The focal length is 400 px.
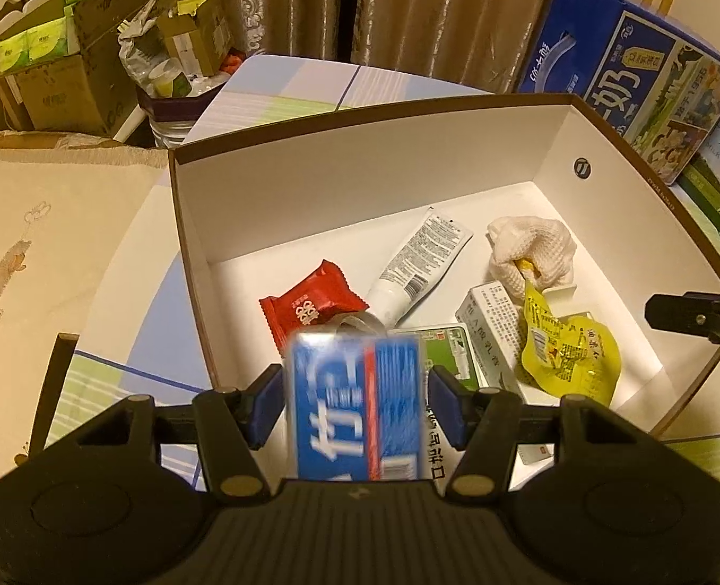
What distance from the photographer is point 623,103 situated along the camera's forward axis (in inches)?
11.75

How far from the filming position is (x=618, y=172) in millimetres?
280

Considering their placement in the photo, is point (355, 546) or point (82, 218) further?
point (82, 218)

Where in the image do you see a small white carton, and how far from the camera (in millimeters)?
[492,329], 248 millimeters

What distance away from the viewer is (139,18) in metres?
0.659

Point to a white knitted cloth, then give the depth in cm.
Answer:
[532,253], 28.0 cm

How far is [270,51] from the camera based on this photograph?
1335 mm

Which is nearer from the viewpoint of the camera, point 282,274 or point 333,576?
point 333,576

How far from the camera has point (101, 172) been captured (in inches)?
27.92

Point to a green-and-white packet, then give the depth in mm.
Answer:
(448, 348), 246 mm

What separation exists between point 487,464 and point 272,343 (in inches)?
8.59

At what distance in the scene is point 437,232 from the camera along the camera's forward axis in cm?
32.5

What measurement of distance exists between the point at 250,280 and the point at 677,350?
0.371 metres

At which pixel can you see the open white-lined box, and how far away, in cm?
(346, 173), 27.1 cm

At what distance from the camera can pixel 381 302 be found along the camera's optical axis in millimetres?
263

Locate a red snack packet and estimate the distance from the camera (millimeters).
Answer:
[310, 305], 253 millimeters

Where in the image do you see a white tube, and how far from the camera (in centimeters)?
[417,263], 30.0 centimeters

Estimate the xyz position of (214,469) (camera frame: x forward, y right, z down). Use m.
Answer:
(0.065, -0.027, 0.033)

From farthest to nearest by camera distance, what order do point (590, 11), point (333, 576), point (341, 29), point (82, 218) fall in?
1. point (341, 29)
2. point (82, 218)
3. point (590, 11)
4. point (333, 576)

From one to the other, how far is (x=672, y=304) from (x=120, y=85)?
116.7 cm

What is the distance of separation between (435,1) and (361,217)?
1185 mm

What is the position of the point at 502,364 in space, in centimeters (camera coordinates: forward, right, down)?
(24.3, 9.2, 4.7)

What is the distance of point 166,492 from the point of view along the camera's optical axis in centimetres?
5.5
